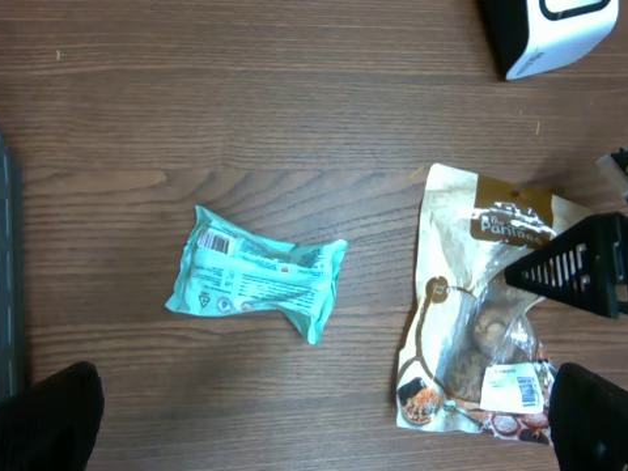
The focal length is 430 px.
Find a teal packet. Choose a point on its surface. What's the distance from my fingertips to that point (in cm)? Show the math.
Where the fingertips would meet: at (316, 387), depth ≈ 9.5 cm
Teal packet: at (246, 274), depth ≈ 32.1 cm
Ahead = object depth − fingertip depth = 32.1 − 9.5 = 22.6 cm
Right of the fingertips ≈ -5.5 cm
Down from the fingertips ≈ -0.6 cm
Straight-line distance = √(ahead² + right² + down²) = √(22.6² + (-5.5)² + (-0.6)²) = 23.3 cm
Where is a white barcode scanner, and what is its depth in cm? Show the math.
Pixel: (546, 32)
Opposite edges: (491, 39), (602, 39)
Apparent size = 602 − 491 = 111 px
Physical size ≈ 9.4 cm
Depth = focal length × physical size ÷ apparent size = 430 × 9.4 ÷ 111 = 36.4 cm
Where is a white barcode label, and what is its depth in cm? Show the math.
Pixel: (510, 391)
Opposite edges: (512, 365), (512, 412)
Apparent size = 412 − 365 = 47 px
Physical size ≈ 4.2 cm
Depth = focal length × physical size ÷ apparent size = 430 × 4.2 ÷ 47 = 38.4 cm
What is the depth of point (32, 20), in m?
0.34
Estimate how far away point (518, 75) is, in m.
0.40
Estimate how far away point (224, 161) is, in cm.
35.8
